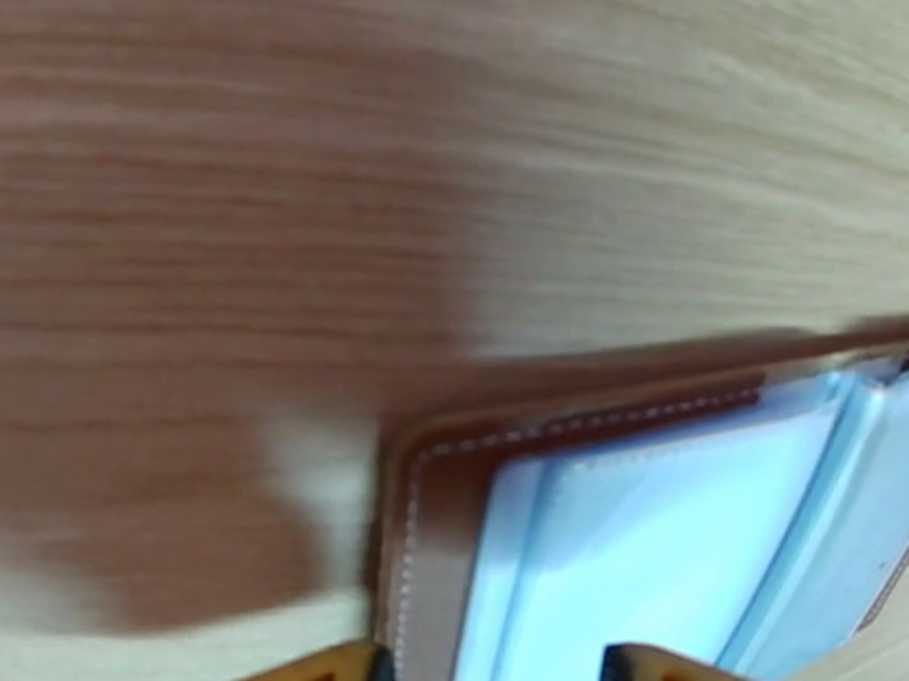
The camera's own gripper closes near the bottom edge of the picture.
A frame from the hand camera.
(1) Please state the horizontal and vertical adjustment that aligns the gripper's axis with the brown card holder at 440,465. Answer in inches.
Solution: left: 0.3 in; up: 1.0 in
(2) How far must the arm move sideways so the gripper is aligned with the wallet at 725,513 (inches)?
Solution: right: 1.4 in
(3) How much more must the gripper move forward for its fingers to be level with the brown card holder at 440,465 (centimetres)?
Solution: 1.3 cm
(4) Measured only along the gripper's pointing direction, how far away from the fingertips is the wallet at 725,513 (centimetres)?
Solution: 2.8 cm
